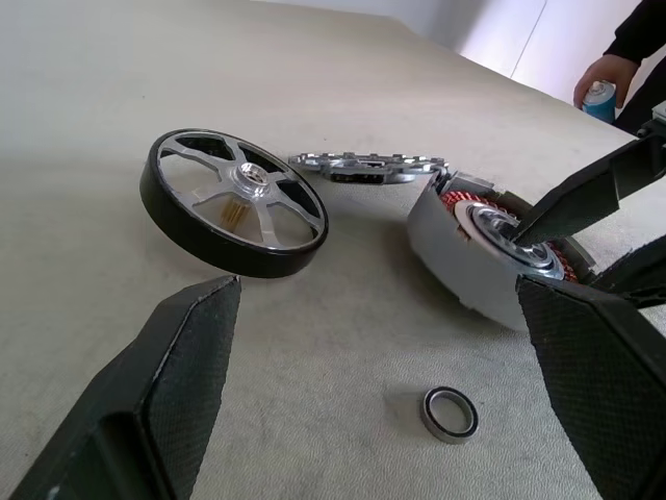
the rotor seen at <234, 202> range from camera (centimetres) = 19
the lid seen at <369, 168> range from camera (centimetres) = 23
the housing seen at <457, 259> range from camera (centimetres) = 18
the spot at pixel <534, 19> range from camera (centimetres) = 110
the spot at pixel <218, 463> range from camera (centimetres) = 12
